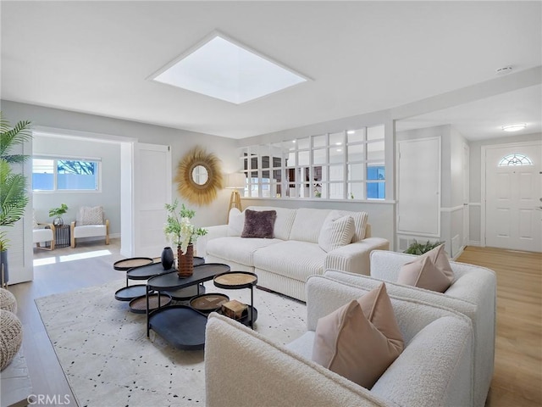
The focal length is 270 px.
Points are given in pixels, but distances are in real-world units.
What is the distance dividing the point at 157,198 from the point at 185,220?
2640 mm

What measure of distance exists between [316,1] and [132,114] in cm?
343

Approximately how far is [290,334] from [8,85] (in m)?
3.90

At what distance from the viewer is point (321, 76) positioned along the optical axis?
279cm

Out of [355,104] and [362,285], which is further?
[355,104]

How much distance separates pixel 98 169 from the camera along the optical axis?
6941mm

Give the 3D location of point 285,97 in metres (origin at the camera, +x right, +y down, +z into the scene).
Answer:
(0.18, -1.31, 3.38)

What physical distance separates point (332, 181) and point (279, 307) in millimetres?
2441

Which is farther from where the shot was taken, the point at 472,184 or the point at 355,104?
the point at 472,184

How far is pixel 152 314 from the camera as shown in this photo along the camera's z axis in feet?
7.98

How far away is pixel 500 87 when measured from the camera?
2.85m

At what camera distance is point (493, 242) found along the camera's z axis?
223 inches

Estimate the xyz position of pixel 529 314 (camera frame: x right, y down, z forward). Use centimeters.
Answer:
(255, 109, 271)

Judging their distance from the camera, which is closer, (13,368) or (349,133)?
(13,368)

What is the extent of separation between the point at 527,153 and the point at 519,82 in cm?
345

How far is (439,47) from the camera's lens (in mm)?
2207

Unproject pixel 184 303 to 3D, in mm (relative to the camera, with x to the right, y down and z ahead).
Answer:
(-850, 982, 2684)

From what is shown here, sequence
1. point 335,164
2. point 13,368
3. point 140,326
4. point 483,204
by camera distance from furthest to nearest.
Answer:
1. point 483,204
2. point 335,164
3. point 140,326
4. point 13,368

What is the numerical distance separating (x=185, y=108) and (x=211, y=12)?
221 centimetres

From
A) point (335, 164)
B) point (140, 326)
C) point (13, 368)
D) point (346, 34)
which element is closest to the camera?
point (13, 368)

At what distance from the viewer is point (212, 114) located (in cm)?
409

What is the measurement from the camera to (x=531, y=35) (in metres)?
2.07

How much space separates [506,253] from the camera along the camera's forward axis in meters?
5.19
